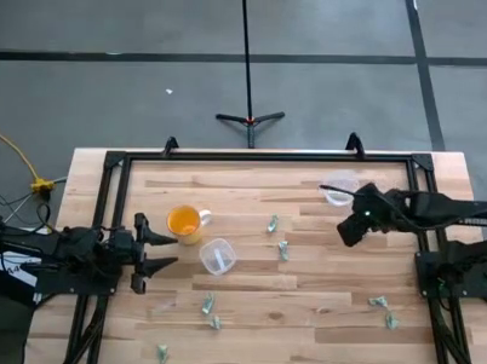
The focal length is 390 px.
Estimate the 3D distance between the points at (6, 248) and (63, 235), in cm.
25.1
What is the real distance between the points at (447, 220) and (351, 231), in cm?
21.7
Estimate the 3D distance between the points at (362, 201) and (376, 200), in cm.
3.0
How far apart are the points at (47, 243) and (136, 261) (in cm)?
20.5
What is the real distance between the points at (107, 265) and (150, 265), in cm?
9.9
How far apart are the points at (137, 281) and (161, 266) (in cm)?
6.5
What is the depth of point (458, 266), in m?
0.90
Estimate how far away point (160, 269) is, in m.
0.87
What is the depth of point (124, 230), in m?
0.82
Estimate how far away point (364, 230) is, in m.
0.94
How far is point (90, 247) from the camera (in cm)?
78.5
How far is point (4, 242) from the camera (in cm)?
86.8
